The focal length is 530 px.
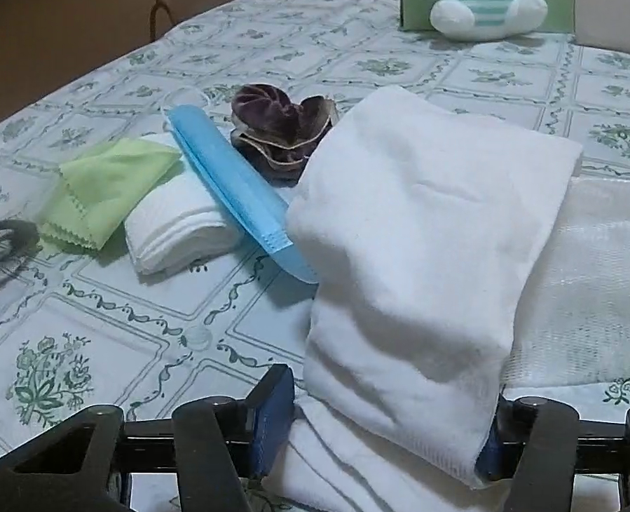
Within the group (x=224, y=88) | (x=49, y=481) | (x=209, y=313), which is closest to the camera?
(x=49, y=481)

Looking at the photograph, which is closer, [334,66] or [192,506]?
[192,506]

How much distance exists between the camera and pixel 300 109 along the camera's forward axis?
27.4cm

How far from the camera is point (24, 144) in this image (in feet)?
1.32

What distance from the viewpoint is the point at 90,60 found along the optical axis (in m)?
1.36

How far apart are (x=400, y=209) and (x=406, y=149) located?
0.075ft

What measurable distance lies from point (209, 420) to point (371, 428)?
0.167 feet

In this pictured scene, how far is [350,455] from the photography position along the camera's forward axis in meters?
0.13

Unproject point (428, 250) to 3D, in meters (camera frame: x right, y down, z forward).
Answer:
(0.029, -0.001, 0.132)

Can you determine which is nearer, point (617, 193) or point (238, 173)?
point (617, 193)

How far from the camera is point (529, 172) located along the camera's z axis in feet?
0.47

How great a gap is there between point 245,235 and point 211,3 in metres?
1.61

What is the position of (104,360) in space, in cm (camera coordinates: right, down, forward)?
(-8.4, 4.1, 19.3)

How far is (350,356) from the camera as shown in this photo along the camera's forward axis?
0.14m

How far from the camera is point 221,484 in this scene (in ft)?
0.24

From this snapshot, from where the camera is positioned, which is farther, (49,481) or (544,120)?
(544,120)

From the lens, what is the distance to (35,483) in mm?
68

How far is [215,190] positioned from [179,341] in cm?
7.4

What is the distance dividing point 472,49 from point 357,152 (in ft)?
1.10

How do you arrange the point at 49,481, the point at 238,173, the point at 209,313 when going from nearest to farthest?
the point at 49,481, the point at 209,313, the point at 238,173

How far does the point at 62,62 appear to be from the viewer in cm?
128.7

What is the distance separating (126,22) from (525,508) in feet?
5.39

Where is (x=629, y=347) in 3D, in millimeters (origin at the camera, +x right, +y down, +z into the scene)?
(100, 30, 144)
